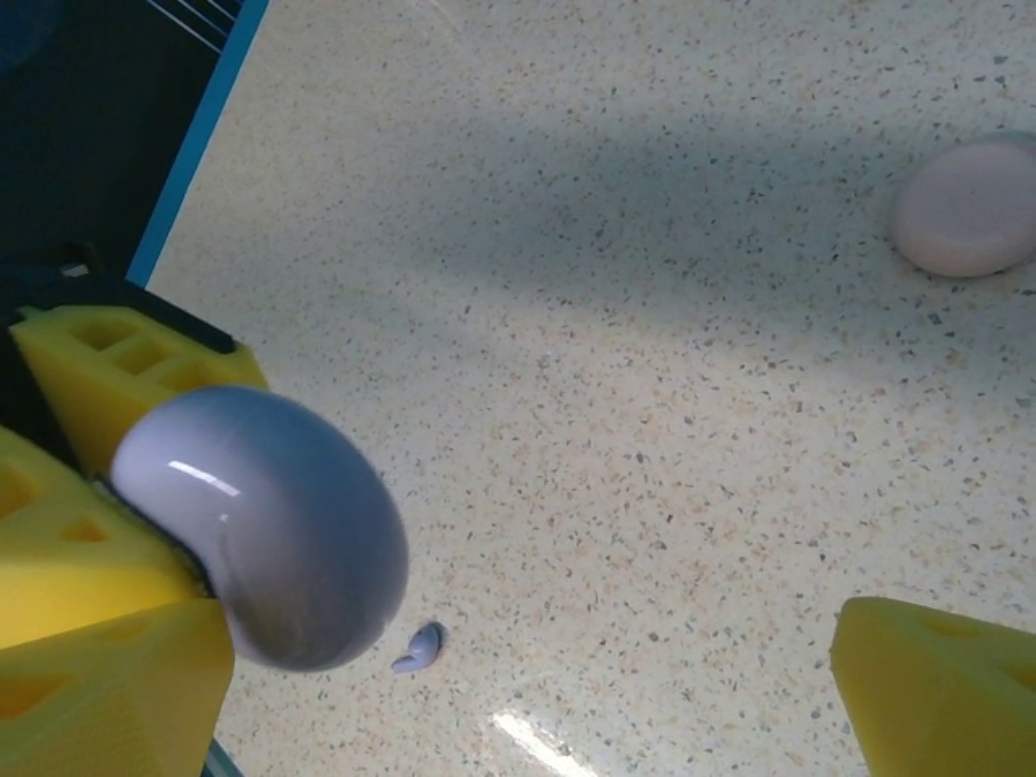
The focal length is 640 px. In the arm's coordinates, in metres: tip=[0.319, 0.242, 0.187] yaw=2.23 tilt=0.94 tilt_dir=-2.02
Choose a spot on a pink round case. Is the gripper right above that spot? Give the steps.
Pink round case: at (968, 206)
Spot straight below the gripper: (778, 621)
Error right in the picture: about 0.086 m
Error up in the picture: about 0.134 m
Picture right, in the arm's axes = (cos(yaw), sin(yaw)) = (cos(2.23), sin(2.23)) = (-0.612, 0.790)
Picture up, in the arm's axes = (-sin(yaw), cos(yaw)) = (-0.790, -0.612)
Move = error right * picture right + error up * picture up = 0.086 * (-0.612, 0.790) + 0.134 * (-0.790, -0.612) = (-0.158, -0.014) m
New position = tip + move = (0.319, 0.242) + (-0.158, -0.014) = (0.161, 0.228) m
Length of the move = sqrt((-0.158)^2 + (-0.014)^2) = 0.159 m
Lined up (within 0.02 m)? 0.159 >= 0.02, so no
